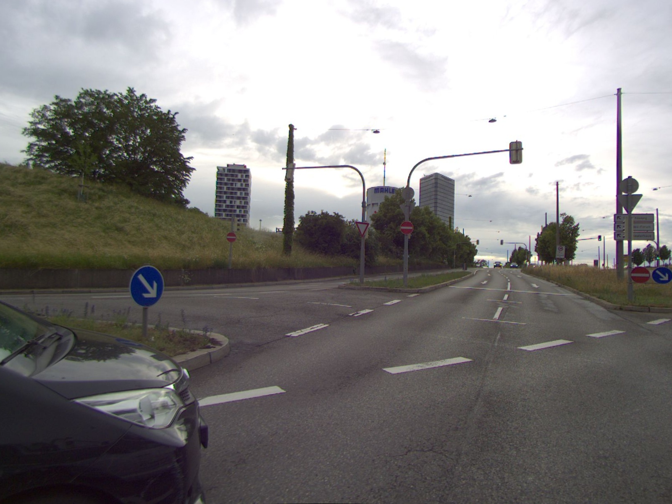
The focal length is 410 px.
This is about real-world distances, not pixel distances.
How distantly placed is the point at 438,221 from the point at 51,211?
6375 cm

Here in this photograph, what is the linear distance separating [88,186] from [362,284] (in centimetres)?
2588

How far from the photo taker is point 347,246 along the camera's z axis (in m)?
42.1

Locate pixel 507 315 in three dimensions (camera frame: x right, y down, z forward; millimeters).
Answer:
(4560, 1626, 11137)

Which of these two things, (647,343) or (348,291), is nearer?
(647,343)

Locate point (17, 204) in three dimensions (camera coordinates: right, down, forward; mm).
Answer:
(-18550, -2647, 23532)

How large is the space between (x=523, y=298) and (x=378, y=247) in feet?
121

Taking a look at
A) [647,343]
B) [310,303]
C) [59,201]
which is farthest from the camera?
[59,201]

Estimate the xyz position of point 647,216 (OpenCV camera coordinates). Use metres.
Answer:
(18.56, -2.01, 25.22)

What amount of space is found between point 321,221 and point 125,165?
724 inches

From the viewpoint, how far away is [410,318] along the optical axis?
10.2 m

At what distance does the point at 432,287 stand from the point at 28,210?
2323cm

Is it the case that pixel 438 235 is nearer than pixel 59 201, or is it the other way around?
pixel 59 201

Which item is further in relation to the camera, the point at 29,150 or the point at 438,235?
the point at 438,235

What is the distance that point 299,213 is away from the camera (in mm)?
38419

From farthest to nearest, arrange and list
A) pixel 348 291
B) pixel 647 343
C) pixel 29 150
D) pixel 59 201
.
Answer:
1. pixel 29 150
2. pixel 59 201
3. pixel 348 291
4. pixel 647 343

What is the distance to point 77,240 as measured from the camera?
2120cm

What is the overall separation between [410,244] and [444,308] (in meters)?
47.0

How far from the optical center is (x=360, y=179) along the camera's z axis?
20.2 meters

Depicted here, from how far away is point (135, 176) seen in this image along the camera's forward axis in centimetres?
3554

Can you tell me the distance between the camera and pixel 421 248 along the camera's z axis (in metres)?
70.5

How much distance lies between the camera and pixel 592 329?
31.4 ft

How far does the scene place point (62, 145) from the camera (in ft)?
126
